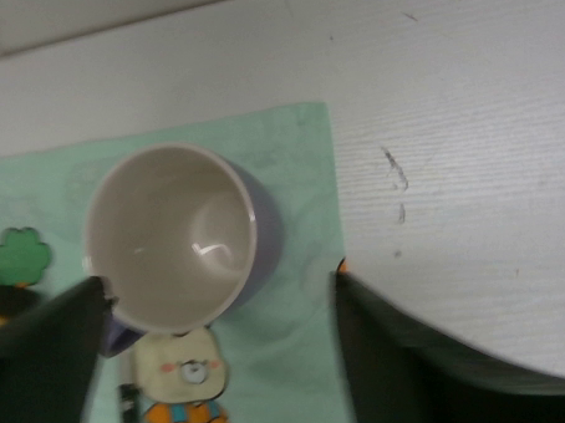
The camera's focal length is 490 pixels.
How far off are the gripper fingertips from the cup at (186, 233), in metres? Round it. 0.16 metres from the fingertips.
